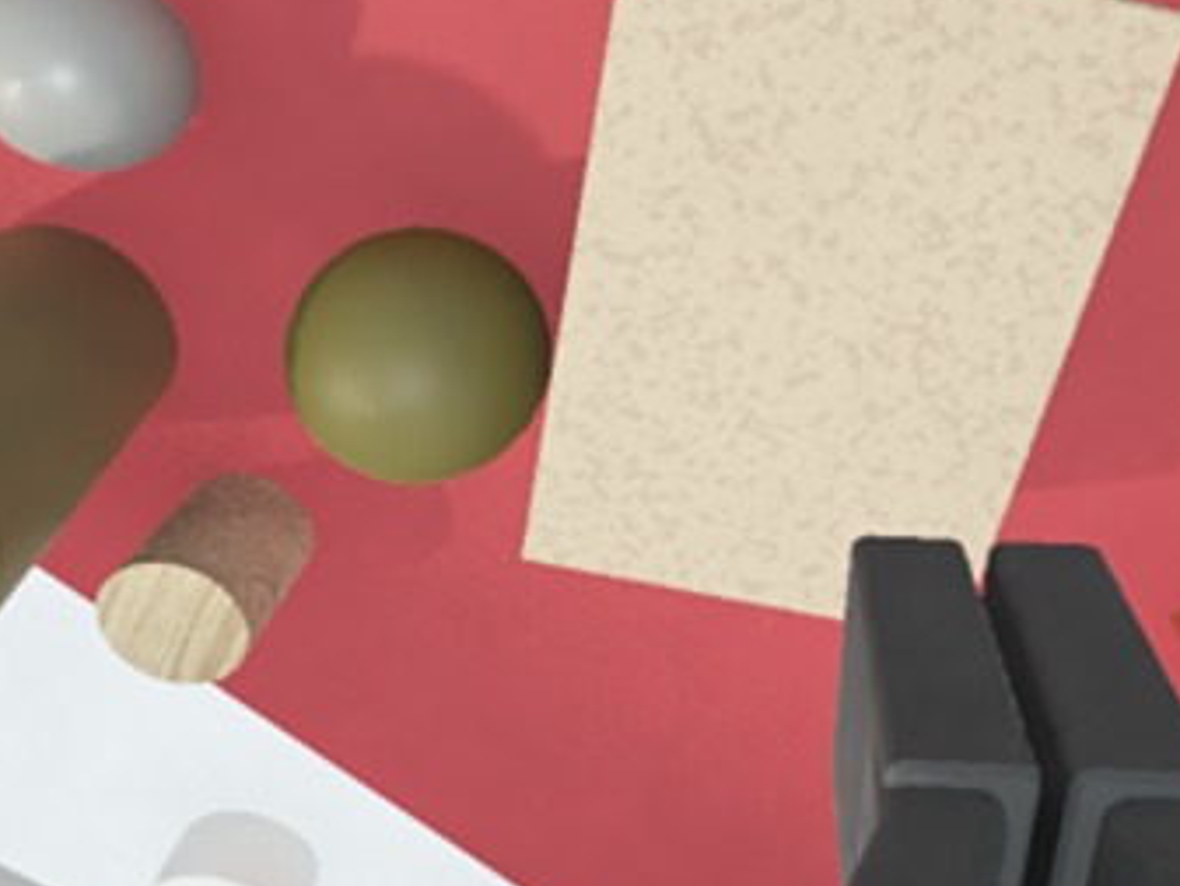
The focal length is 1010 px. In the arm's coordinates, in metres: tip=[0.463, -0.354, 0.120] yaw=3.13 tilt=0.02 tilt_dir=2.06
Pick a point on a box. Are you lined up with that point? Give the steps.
Box: pixel (828, 246)
Spot straight below the gripper: (848, 261)
Gap right in the image ≈ -0.004 m
Gap up in the image ≈ 0.003 m
Image right, in the arm's axes = (cos(yaw), sin(yaw)) = (cos(3.13), sin(3.13)) = (-1.000, 0.012)
Image up, in the arm's axes = (-sin(yaw), cos(yaw)) = (-0.012, -1.000)
Move = gap right × image right + gap up × image up = -0.004 × (-1.000, 0.012) + 0.003 × (-0.012, -1.000) = (0.004, -0.003) m
Goal = tip + move = (0.463, -0.354) + (0.004, -0.003) = (0.467, -0.357) m
Distance to move = √(0.004² + (-0.003)²) = 0.005 m
Lined up (within 0.02 m)? 0.005 < 0.02, so yes
